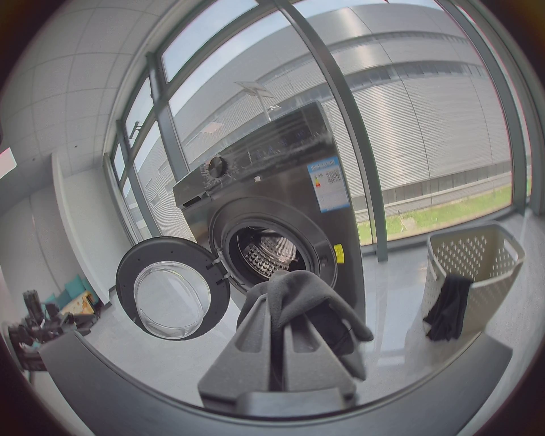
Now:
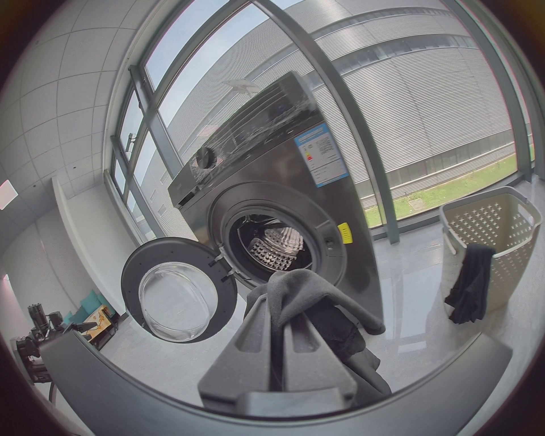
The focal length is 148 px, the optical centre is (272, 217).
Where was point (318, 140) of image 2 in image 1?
[328, 171]
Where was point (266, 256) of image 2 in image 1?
[259, 263]
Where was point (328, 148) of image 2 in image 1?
[336, 178]
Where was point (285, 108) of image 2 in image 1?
[303, 137]
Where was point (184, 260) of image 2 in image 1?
[183, 261]
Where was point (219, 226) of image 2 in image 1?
[221, 232]
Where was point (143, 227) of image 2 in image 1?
[135, 215]
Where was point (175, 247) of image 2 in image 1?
[175, 247]
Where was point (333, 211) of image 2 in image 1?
[330, 233]
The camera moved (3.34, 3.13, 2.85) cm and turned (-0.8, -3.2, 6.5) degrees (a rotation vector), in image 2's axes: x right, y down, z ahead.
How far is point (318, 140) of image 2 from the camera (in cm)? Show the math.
Match in image 1: (328, 171)
Lens distortion: too large to triangulate
Estimated depth ~ 25.2 cm
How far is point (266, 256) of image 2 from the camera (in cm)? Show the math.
Match in image 1: (259, 263)
Lens distortion: small
With the camera's turn undone = (259, 263) rotated by (0.8, 3.2, -6.5) degrees = (272, 261)
Parallax in x = 272 - 266 = 6 px, too small to triangulate
Estimated depth ~ 64.0 cm
